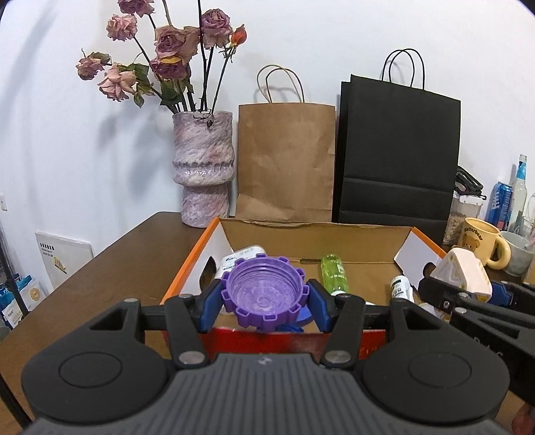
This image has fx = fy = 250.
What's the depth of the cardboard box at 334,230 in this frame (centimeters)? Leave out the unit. 38.3
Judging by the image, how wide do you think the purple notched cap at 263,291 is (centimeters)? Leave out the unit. 4.8
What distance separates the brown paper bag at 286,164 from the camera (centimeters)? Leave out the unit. 49.9
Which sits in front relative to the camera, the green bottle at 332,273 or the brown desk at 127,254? green bottle
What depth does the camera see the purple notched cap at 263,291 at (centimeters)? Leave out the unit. 14.9
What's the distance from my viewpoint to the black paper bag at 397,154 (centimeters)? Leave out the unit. 41.9
